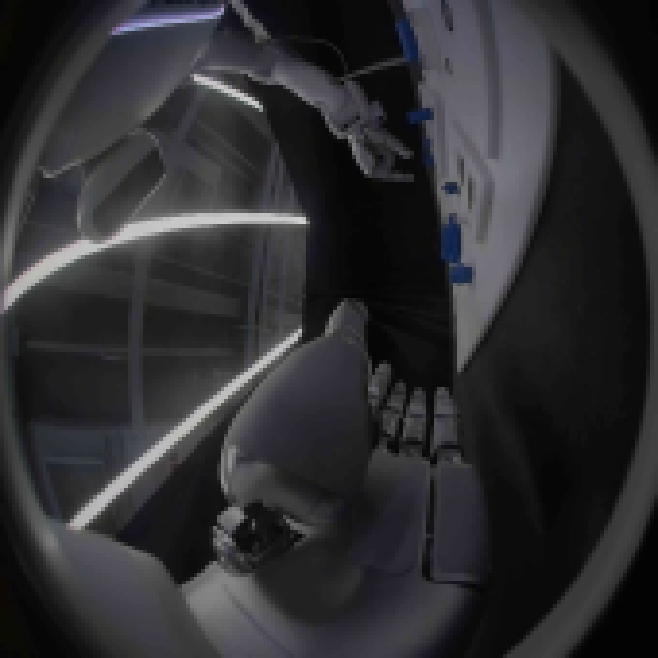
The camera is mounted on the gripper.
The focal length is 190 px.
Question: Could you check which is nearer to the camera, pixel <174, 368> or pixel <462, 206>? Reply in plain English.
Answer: The closer one is pixel <462, 206>.

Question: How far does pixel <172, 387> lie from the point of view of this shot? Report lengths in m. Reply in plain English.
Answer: Depth: 1.39 m.

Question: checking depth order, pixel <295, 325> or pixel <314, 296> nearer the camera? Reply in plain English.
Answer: Closer: pixel <314, 296>

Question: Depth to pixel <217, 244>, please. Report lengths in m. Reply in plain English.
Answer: It's roughly 1.79 m from the lens.

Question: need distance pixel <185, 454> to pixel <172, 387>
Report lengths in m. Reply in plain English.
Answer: Estimated: 0.55 m.

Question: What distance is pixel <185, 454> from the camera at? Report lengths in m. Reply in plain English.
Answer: 1.36 m or so.

